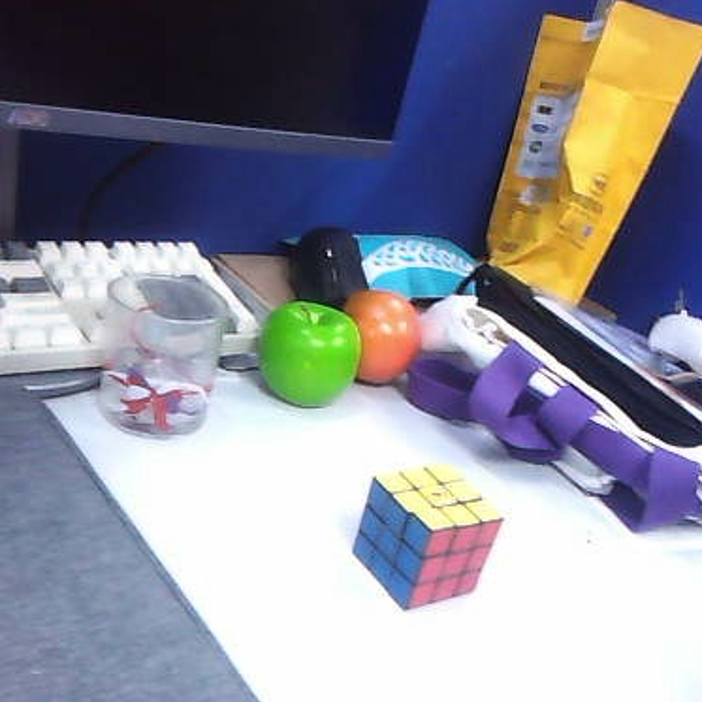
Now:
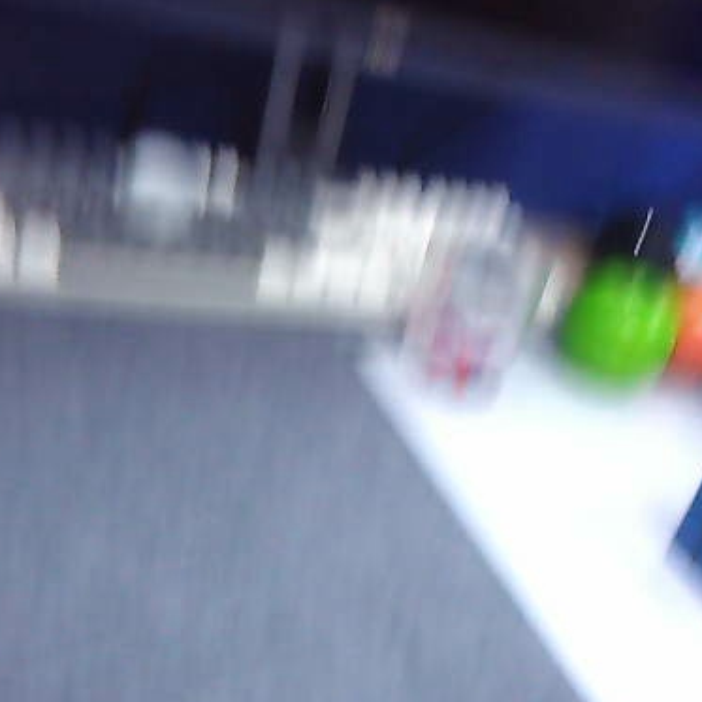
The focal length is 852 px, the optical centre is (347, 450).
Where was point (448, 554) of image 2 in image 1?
[137, 592]
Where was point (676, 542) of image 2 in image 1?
[360, 537]
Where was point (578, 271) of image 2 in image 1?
[282, 284]
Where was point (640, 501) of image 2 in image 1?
[335, 501]
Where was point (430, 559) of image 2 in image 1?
[117, 601]
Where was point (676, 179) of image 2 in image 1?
[362, 188]
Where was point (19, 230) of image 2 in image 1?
out of view
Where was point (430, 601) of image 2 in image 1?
[115, 642]
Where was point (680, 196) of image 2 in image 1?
[368, 203]
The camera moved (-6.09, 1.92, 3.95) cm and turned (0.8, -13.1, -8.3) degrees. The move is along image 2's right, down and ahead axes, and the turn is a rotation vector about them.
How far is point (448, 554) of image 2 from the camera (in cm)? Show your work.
In image 1: (137, 592)
Lens distortion: small
Corrected for the turn = (137, 592) rotated by (-0.8, 13.1, 8.3) degrees = (317, 583)
Shift in x = 317 - 448 = -131 px
Pixels from centre = 317 - 347 = -30 px
Depth = (focal length * move right - pixels from centre * move ahead) / shift = (852 * (-6.09) - (-30) * 3.95) / (-131) = (-5188.68 - (-118.5)) / (-131) = -5070.18 / (-131) = 38.7 cm
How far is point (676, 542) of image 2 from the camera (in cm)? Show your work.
In image 1: (360, 537)
Lens distortion: small
Corrected for the turn = (360, 537) rotated by (-0.8, 13.1, 8.3) degrees = (544, 567)
Shift in x = 544 - 676 = -132 px
Pixels from centre = 544 - 347 = 197 px
Depth = (focal length * move right - pixels from centre * move ahead) / shift = (852 * (-6.09) - 197 * 3.95) / (-132) = (-5188.68 - 778.15) / (-132) = -5966.83 / (-132) = 45.2 cm
